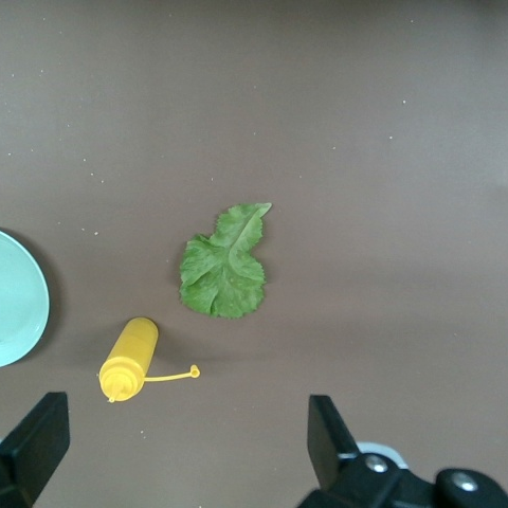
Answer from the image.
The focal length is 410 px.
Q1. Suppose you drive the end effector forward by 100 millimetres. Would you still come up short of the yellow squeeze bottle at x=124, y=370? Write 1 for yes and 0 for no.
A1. 1

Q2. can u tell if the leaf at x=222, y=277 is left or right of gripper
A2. Right

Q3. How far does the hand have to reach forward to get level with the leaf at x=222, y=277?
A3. 382 millimetres

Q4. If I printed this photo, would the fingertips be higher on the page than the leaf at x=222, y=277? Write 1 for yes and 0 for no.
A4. 0

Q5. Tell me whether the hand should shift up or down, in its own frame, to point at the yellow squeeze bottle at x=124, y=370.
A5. Down

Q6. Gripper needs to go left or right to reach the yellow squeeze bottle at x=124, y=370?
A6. Left

